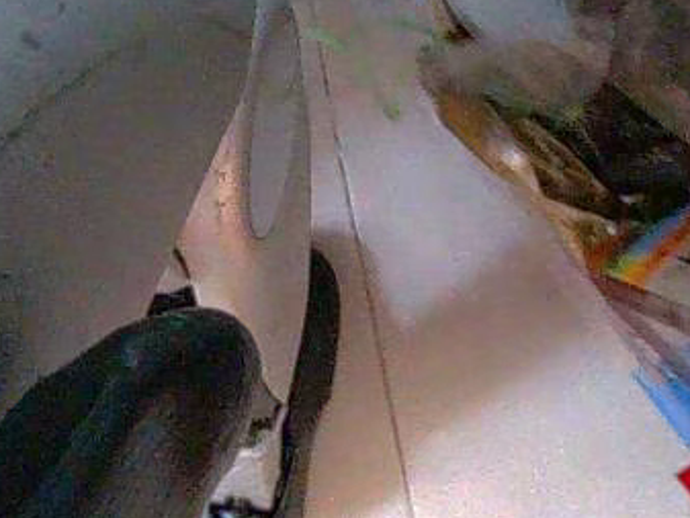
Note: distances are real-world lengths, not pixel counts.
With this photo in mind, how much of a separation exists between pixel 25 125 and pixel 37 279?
0.73 inches

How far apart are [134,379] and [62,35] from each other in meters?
0.06

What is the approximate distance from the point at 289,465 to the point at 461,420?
117mm

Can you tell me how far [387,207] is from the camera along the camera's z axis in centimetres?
56.4

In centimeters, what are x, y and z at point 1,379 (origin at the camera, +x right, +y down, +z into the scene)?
(-3.8, 1.3, 9.6)

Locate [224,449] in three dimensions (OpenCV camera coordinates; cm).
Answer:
(-1.4, 2.3, 10.1)

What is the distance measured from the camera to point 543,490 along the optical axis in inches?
20.93

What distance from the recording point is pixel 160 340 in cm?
8.6

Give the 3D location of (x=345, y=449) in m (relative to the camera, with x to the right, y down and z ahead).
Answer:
(0.001, 0.126, 0.553)

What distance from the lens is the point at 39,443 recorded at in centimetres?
7.1

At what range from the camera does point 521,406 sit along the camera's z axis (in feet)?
1.78

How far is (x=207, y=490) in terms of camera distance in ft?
0.32

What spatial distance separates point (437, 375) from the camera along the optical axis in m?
0.55

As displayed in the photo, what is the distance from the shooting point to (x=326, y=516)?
55.0cm

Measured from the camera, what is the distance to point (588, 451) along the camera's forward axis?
531 mm

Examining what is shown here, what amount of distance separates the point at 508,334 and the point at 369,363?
9.6 centimetres
